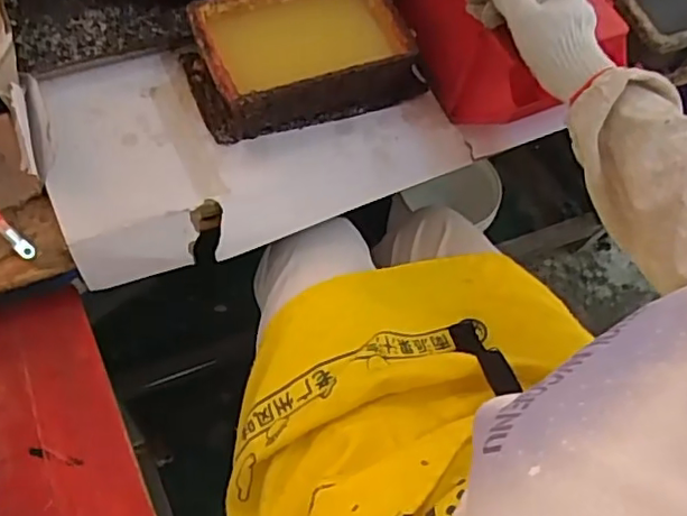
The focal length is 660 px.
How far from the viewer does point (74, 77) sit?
65.3 centimetres

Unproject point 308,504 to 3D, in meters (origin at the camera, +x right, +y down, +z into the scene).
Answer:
(-0.026, 0.177, 0.473)

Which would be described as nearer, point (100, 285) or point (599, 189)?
point (599, 189)

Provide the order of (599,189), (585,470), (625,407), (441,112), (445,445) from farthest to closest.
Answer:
(441,112)
(599,189)
(445,445)
(625,407)
(585,470)

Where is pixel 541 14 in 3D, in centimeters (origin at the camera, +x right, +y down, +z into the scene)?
(15.8, -19.5, 53.8)

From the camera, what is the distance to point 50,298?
24.55 inches

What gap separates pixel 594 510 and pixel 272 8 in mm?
587

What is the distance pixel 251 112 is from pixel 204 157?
0.223 ft

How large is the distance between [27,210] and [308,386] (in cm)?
31.5

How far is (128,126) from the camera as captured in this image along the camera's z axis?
0.642 metres

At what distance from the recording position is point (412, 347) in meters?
0.604

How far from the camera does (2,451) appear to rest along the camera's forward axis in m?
0.565

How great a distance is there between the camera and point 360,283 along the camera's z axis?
63.1cm

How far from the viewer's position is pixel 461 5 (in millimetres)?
615

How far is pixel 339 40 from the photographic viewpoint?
0.708 metres

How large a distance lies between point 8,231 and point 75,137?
10.9 centimetres

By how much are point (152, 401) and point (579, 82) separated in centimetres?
92.8

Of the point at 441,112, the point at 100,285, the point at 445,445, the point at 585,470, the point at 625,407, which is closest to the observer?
the point at 585,470

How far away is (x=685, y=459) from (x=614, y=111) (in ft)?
1.227

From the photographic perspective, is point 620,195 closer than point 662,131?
No

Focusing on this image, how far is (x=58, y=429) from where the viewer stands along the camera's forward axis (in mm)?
579

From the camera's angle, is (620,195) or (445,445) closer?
(445,445)

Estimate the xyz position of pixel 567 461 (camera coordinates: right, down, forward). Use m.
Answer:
(0.076, 0.070, 0.230)
